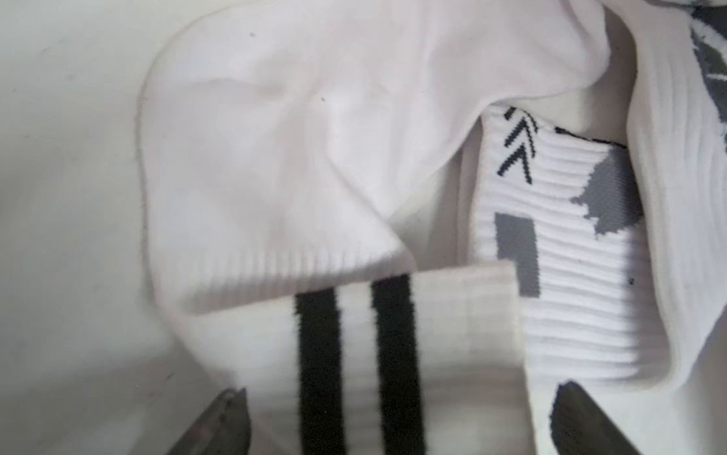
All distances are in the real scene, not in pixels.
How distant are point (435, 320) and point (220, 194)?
0.07 meters

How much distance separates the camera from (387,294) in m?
0.10

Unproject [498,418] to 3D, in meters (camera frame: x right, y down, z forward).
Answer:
(0.031, 0.039, 0.106)

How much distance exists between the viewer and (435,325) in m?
0.10

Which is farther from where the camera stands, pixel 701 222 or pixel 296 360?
pixel 701 222

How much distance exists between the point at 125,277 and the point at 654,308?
0.15 m

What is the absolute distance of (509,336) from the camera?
0.10m

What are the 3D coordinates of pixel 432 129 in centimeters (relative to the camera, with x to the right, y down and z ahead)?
(2.3, -3.1, 14.2)

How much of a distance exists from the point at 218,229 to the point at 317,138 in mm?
36

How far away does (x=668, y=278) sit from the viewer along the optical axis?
0.416 ft

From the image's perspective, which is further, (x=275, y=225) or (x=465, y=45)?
(x=465, y=45)

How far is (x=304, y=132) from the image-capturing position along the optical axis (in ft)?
0.43

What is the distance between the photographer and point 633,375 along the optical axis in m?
0.13

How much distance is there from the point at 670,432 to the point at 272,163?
14.0 centimetres

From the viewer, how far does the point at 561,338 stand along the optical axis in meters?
0.13

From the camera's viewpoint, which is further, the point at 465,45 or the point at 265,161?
the point at 465,45

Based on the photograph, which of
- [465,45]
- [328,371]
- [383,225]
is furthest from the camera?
[465,45]

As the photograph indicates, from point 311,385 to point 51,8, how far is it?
0.13 m

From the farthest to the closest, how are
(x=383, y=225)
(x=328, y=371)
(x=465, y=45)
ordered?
(x=465, y=45), (x=383, y=225), (x=328, y=371)

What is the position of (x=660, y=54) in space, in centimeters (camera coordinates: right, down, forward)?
(9.7, -5.3, 13.2)

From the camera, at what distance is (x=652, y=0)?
0.14 metres

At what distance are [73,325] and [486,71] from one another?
13.4 centimetres

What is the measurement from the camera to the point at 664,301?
4.98 inches
